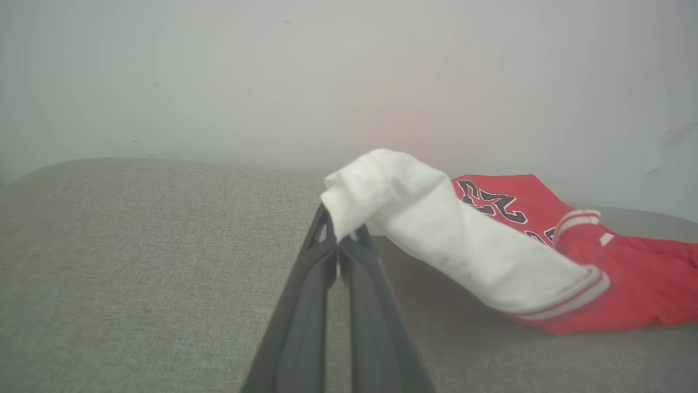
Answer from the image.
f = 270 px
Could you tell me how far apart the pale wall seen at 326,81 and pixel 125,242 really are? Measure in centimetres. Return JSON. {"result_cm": 34.5}
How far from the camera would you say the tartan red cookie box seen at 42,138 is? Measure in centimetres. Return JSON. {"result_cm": null}
